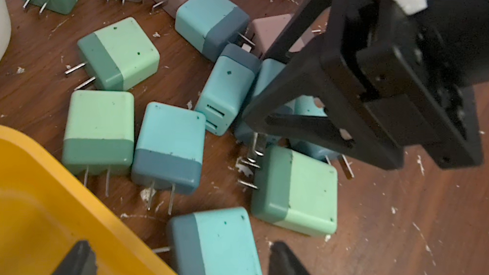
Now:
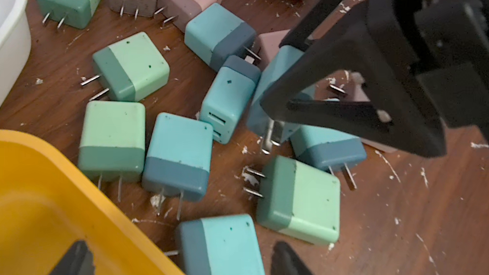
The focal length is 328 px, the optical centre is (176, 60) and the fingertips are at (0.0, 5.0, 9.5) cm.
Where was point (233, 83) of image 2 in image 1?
[232, 74]
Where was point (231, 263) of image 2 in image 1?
[225, 259]
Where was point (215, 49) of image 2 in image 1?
[208, 35]
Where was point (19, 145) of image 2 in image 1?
out of view
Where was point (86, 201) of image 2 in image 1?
[71, 199]
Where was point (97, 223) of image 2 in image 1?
[84, 222]
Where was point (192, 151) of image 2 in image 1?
[184, 142]
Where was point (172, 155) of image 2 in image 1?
[163, 147]
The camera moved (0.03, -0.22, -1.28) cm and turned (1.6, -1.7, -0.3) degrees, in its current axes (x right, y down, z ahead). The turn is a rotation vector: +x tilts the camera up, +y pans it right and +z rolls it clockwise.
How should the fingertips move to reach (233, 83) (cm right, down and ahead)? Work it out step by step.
Match in image 1: (232, 74)
Lens distortion: small
Without the rotation = (232, 74) rotated by (-1.6, 1.7, 0.3) degrees = (242, 84)
Disparity in x = 242 − 233 = 9 px, too small to triangulate
Estimated depth ≈ 22.6 cm
Right of the camera = (x − centre x) × depth ÷ focal length = (233 − 176) × 22.6 ÷ 328 = 3.9 cm
Down from the camera = (y − centre y) × depth ÷ focal length = (83 − 60) × 22.6 ÷ 328 = 1.6 cm
From the fingertips = (right, down, depth) − fingertips = (3.9, 1.6, 22.6) − (0.0, 5.0, 9.5) = (3.9, -3.4, 13.1) cm
Between the fingers? no
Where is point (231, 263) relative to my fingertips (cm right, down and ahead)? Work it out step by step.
Match in image 1: (225, 259)
Lens distortion: small, but non-square pixels can throw off triangulation
Estimated depth ≈ 18.2 cm
Right of the camera ≈ 3.0 cm
Down from the camera ≈ 10.4 cm
From the fingertips = (right, down, depth) − fingertips = (3.0, 10.4, 18.2) − (0.0, 5.0, 9.5) = (3.0, 5.4, 8.7) cm
Between the fingers? no
